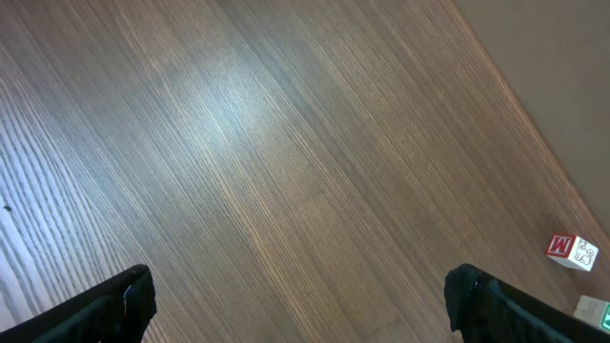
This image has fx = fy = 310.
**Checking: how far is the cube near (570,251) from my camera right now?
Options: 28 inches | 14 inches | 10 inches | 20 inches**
14 inches

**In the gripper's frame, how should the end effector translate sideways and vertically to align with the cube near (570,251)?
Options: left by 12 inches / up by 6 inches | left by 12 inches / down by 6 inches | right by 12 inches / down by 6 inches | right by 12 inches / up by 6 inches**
right by 12 inches / down by 6 inches

